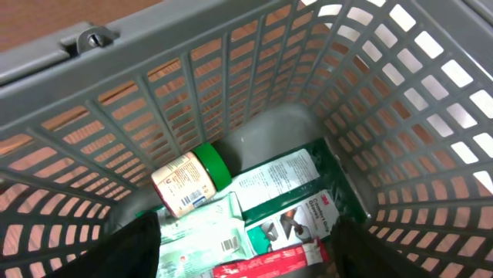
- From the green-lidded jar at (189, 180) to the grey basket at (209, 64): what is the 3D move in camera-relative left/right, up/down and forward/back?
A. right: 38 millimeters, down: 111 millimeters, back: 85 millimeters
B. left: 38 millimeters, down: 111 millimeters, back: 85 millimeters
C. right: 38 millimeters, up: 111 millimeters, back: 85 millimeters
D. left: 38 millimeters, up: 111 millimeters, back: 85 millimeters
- C
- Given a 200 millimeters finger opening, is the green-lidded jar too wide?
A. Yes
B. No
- B
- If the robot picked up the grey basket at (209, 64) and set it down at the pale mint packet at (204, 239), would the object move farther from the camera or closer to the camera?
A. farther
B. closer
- A
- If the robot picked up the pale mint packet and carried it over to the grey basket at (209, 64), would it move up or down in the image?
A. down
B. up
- B
